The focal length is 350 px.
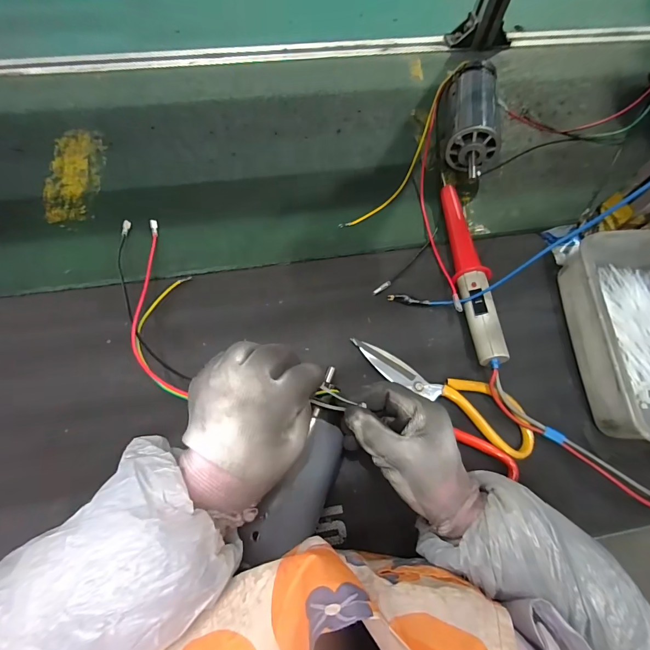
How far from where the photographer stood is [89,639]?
0.162m

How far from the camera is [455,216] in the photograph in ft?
1.466

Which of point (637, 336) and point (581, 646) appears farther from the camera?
point (637, 336)

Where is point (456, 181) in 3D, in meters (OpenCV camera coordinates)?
(0.187, -0.204, 0.500)

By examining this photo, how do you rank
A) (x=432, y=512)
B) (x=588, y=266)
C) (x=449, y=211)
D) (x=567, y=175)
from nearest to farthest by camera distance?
1. (x=432, y=512)
2. (x=588, y=266)
3. (x=449, y=211)
4. (x=567, y=175)

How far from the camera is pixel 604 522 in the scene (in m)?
0.344

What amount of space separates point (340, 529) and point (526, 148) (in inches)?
23.29

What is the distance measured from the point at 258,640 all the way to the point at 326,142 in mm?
558

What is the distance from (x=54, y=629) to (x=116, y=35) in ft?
2.638

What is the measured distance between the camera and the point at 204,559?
191mm

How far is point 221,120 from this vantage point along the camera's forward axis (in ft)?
1.738

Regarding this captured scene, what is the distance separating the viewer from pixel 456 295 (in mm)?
394

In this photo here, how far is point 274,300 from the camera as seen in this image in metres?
0.412

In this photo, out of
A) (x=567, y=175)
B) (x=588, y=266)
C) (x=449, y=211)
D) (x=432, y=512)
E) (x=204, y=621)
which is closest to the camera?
(x=204, y=621)

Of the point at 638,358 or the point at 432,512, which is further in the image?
the point at 638,358

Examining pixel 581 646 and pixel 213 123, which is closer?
pixel 581 646

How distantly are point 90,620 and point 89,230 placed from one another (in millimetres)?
426

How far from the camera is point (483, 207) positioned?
0.489 meters

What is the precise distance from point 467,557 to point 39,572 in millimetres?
247

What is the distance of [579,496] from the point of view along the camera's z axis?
35.0 cm

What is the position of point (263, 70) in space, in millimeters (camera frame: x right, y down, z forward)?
(-98, -409, 564)

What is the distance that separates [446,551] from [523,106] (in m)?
0.652

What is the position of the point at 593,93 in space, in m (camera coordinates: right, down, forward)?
(0.452, -0.388, 0.589)
